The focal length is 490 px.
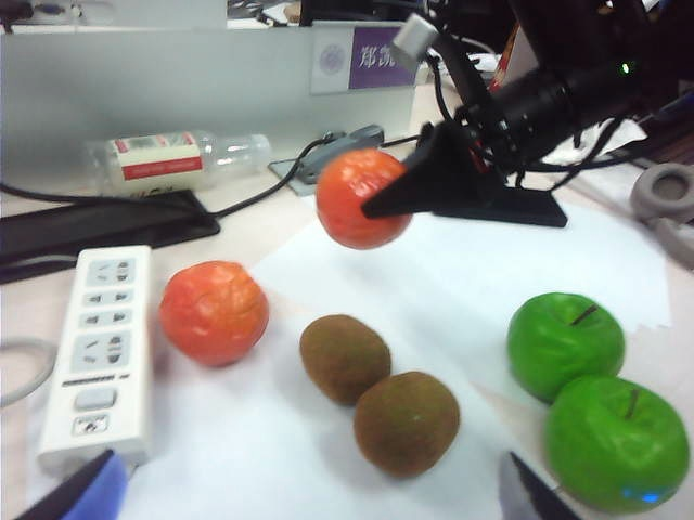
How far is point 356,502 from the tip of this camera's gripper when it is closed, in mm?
227

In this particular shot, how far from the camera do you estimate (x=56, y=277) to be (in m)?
0.43

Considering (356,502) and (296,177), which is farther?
(296,177)

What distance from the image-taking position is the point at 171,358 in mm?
369

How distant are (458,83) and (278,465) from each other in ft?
0.92

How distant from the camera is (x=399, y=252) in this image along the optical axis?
517mm

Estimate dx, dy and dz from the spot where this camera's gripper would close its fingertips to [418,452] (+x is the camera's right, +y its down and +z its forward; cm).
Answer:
(4.5, 7.2, 18.9)

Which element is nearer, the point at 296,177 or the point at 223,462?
the point at 223,462

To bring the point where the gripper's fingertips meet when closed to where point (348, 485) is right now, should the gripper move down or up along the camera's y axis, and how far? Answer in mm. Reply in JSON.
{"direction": "down", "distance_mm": 100}

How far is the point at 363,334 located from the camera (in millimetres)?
342

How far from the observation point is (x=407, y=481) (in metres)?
0.31

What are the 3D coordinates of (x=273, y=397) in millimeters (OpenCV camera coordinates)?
(-59, 96, 350)

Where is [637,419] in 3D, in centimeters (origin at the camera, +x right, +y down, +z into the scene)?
(16.4, 9.3, 29.0)

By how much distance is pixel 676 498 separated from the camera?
12.60 inches

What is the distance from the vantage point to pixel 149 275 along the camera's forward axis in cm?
39.2

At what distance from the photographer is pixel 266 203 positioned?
57.3cm

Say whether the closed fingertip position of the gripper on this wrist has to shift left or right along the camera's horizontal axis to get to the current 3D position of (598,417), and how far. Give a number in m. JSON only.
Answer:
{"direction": "right", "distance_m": 0.149}

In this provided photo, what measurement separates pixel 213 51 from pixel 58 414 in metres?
0.42

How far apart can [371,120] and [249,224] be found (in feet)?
0.97

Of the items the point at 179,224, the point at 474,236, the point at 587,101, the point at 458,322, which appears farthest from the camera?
the point at 474,236

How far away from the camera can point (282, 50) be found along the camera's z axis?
0.59 metres

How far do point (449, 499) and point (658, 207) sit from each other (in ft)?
1.55

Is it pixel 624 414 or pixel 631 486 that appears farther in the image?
pixel 624 414

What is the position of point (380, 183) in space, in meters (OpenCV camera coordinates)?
(0.016, -0.054, 0.338)

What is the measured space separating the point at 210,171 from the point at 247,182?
0.05 meters

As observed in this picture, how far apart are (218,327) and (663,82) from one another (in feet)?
1.07

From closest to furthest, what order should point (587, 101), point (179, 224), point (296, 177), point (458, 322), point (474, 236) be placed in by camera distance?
point (587, 101) < point (458, 322) < point (179, 224) < point (474, 236) < point (296, 177)
